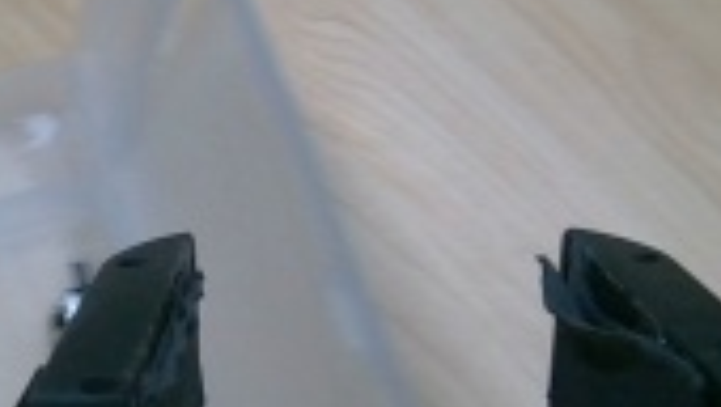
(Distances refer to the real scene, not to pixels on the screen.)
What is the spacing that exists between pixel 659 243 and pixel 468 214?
0.169ft

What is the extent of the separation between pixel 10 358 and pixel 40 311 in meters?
0.01

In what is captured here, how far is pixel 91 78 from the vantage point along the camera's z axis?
274 millimetres

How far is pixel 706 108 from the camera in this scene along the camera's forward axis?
278 mm

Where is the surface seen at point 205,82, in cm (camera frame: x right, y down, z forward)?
(-4.7, -3.6, 27.5)

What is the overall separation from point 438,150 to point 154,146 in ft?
0.27

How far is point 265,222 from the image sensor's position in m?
0.25

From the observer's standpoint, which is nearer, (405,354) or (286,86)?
(405,354)

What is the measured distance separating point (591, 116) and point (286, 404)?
0.407ft

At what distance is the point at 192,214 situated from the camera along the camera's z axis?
9.87 inches

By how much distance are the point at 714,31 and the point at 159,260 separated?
245 mm

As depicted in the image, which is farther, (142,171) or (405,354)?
(142,171)

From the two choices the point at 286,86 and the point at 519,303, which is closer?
the point at 519,303

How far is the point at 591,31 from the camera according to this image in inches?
11.48

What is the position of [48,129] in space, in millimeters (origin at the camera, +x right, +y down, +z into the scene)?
(-91, -21, 264)

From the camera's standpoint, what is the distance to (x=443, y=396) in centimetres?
22.8

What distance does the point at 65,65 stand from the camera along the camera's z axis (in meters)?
0.28

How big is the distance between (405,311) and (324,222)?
0.03 meters

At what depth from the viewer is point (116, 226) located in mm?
248

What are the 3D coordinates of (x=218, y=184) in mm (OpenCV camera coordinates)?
(-40, -5, 257)

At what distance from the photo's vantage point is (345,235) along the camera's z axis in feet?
0.82
